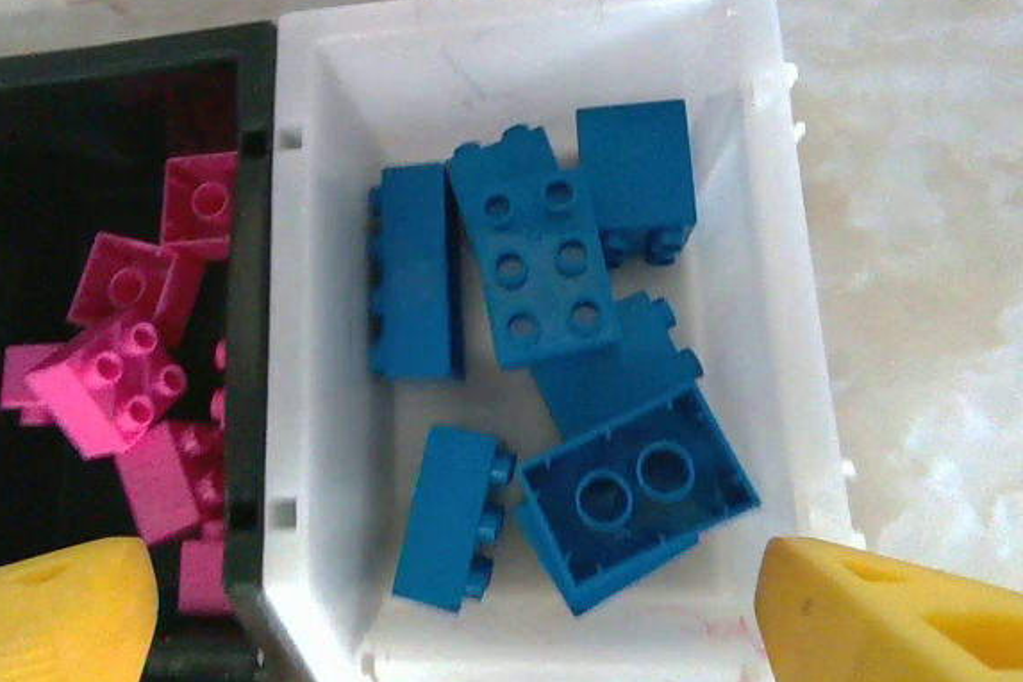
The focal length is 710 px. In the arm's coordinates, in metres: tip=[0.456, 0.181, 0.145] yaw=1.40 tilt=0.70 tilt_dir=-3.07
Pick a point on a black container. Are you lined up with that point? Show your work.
Black container: pixel (16, 158)
Spot straight below the gripper: (525, 524)
Offset right in the image ≈ -0.162 m
Offset up in the image ≈ 0.113 m
Image right, in the arm's axes = (cos(yaw), sin(yaw)) = (cos(1.40), sin(1.40)) = (0.170, 0.985)
Image up, in the arm's axes = (-sin(yaw), cos(yaw)) = (-0.985, 0.170)
Move = offset right × image right + offset up × image up = -0.162 × (0.170, 0.985) + 0.113 × (-0.985, 0.170) = (-0.139, -0.140) m
Target = tip + move = (0.456, 0.181) + (-0.139, -0.140) = (0.317, 0.041) m
Distance to move = √((-0.139)² + (-0.140)²) = 0.197 m
Lined up (within 0.02 m)? 0.197 ≥ 0.02, so no
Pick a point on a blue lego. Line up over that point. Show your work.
Blue lego: pixel (465, 466)
Spot straight below the gripper: (525, 524)
Offset right in the image ≈ -0.016 m
Offset up in the image ≈ 0.015 m
Image right, in the arm's axes = (cos(yaw), sin(yaw)) = (cos(1.40), sin(1.40)) = (0.170, 0.985)
Image up, in the arm's axes = (-sin(yaw), cos(yaw)) = (-0.985, 0.170)
Move = offset right × image right + offset up × image up = -0.016 × (0.170, 0.985) + 0.015 × (-0.985, 0.170) = (-0.017, -0.013) m
Target = tip + move = (0.456, 0.181) + (-0.017, -0.013) = (0.439, 0.168) m
Distance to move = √((-0.017)² + (-0.013)²) = 0.021 m
Lined up before moving (within 0.02 m)? 0.021 ≥ 0.02, so no
